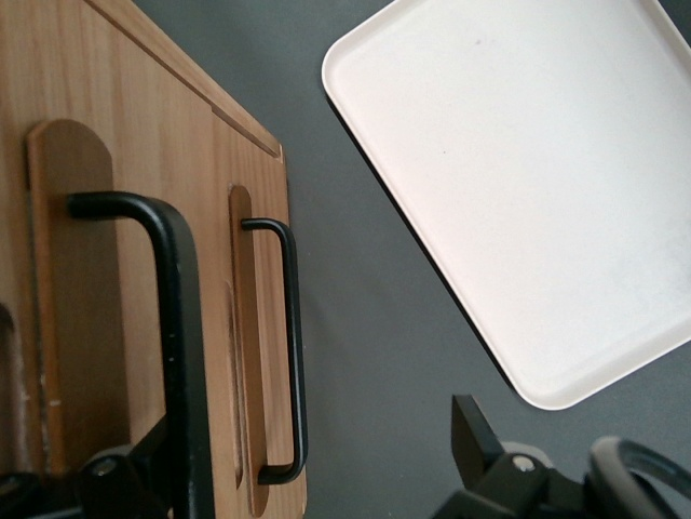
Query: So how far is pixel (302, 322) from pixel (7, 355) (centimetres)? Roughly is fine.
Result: It comes to 29 cm.
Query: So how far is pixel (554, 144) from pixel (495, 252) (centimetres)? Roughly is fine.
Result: It comes to 11 cm.
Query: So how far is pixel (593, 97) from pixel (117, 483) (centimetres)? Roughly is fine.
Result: It comes to 42 cm.
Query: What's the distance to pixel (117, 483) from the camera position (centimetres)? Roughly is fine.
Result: It's roughly 9 cm from the lens.
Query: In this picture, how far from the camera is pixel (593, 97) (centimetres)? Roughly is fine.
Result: Pixel (593, 97) sits about 36 cm away.
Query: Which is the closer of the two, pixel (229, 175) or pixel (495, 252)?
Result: pixel (229, 175)
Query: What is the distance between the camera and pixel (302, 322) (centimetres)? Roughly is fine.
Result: Roughly 39 cm from the viewpoint.
